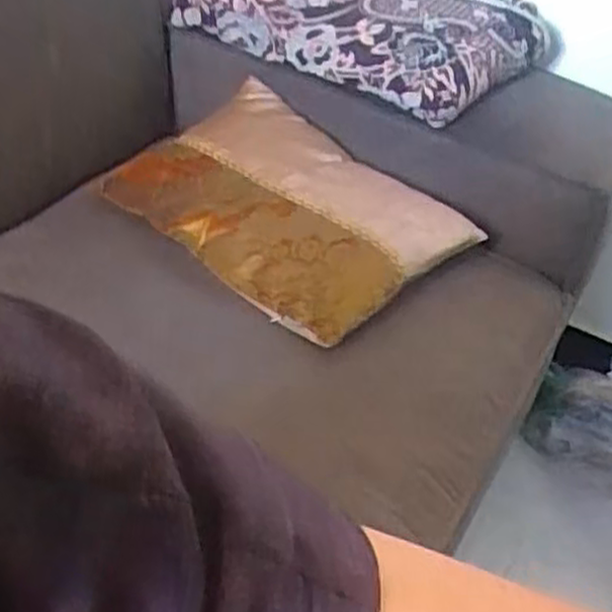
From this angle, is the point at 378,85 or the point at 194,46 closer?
the point at 378,85

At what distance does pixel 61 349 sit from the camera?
202 mm

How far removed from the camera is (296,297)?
0.926 m

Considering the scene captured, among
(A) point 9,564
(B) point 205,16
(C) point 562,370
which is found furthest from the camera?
(C) point 562,370

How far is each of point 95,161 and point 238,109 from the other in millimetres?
230

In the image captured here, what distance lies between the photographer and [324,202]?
40.31 inches

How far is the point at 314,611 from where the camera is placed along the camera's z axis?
190 mm

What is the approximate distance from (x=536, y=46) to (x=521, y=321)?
1.621 feet

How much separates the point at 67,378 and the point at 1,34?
3.716ft

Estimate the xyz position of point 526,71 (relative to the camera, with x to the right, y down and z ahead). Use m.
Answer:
(0.323, -0.344, 1.158)

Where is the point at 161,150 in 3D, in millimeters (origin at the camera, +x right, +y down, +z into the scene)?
(-194, -209, 1064)

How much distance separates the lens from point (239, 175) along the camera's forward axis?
39.66 inches

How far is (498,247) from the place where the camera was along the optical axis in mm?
1048

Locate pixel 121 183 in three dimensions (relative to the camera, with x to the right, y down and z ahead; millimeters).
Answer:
(-251, -167, 1083)

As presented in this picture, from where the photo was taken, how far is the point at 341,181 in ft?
3.510

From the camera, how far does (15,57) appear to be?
116.6 cm

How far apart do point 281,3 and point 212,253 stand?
1.197 feet

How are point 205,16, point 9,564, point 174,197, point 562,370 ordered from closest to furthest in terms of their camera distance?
point 9,564 < point 174,197 < point 205,16 < point 562,370

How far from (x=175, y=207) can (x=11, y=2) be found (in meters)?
0.419

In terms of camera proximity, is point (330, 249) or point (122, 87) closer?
point (330, 249)

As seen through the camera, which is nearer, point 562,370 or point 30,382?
point 30,382

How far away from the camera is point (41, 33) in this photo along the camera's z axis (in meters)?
1.135

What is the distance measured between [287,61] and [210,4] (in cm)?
12.8
